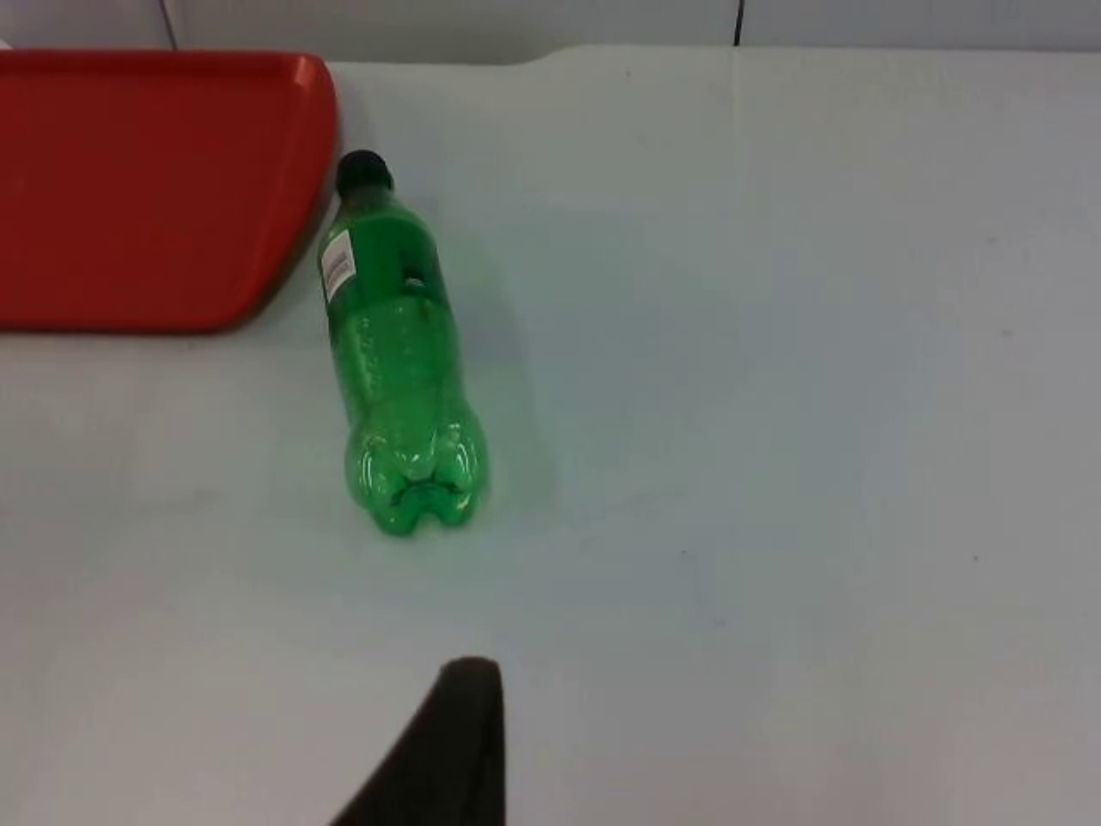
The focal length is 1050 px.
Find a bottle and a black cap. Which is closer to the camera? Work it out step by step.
Bottle: pixel (415, 456), depth ~ 44.7 cm
Black cap: pixel (362, 167), depth ~ 58.0 cm
Comparison: 44.7 < 58.0
Closer to the camera: bottle
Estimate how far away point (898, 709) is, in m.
0.419
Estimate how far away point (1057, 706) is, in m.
0.420
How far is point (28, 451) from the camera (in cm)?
50.9
